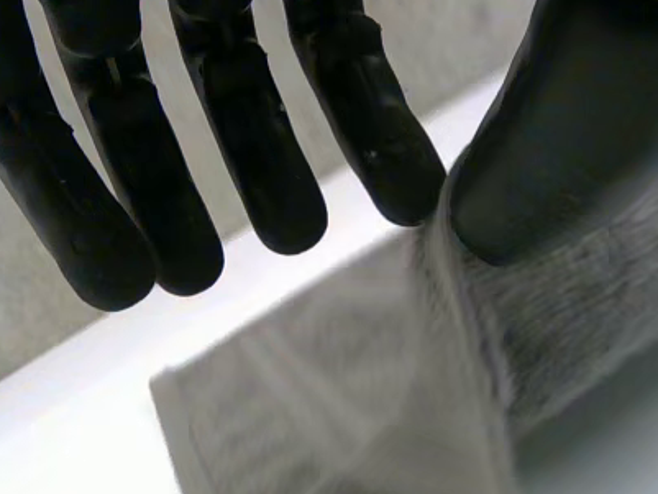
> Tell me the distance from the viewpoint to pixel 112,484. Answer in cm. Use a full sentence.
The range from the camera to pixel 112,484 is 37.6cm.
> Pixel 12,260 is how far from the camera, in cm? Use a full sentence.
Looking through the camera, pixel 12,260 is about 64.7cm away.
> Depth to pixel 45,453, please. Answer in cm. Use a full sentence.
Pixel 45,453 sits 46.0cm from the camera.
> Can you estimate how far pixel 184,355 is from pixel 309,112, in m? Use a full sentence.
Between pixel 309,112 and pixel 184,355, the distance is 0.342m.
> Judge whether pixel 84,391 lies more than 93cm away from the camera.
No.
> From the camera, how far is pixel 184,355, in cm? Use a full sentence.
Looking through the camera, pixel 184,355 is about 49.9cm away.
